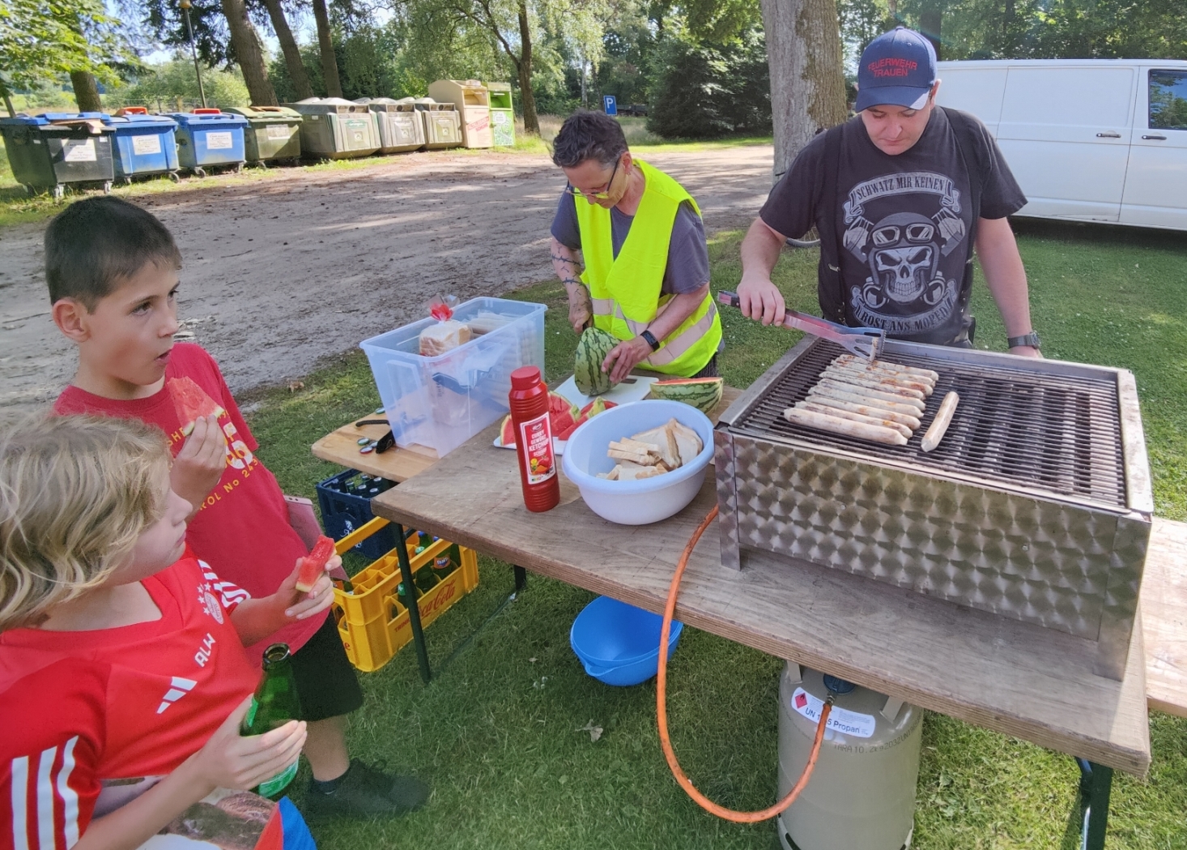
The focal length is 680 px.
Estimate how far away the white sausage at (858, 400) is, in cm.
168.4
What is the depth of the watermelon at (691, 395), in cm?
250.6
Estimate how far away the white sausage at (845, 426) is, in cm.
152.2
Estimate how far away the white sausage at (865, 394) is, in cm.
170.0
